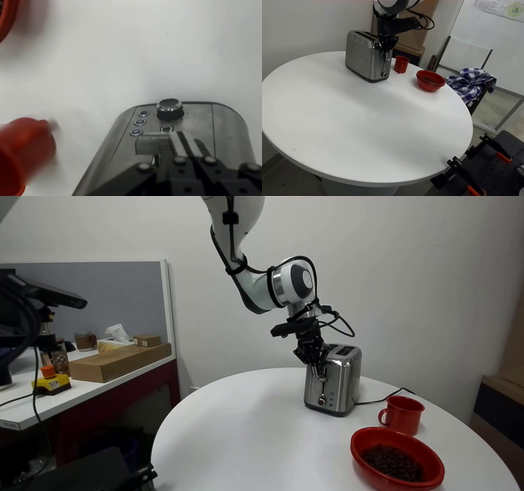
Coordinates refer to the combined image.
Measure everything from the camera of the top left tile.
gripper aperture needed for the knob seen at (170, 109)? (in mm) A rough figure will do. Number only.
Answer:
25
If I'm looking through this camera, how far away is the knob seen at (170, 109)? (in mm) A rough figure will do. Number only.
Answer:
244
